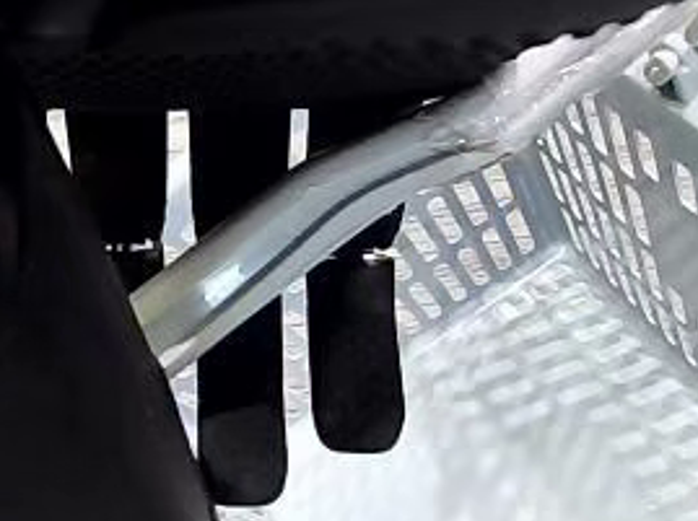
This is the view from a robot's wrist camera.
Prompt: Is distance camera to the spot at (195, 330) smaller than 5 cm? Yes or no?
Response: no

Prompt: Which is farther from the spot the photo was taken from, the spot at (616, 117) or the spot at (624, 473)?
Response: the spot at (624, 473)

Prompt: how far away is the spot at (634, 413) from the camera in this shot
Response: 38 cm

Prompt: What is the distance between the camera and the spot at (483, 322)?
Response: 42 cm

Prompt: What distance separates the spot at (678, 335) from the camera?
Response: 35 cm

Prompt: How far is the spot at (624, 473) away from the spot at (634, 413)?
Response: 3 cm

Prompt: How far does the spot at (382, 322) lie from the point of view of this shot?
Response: 13 cm

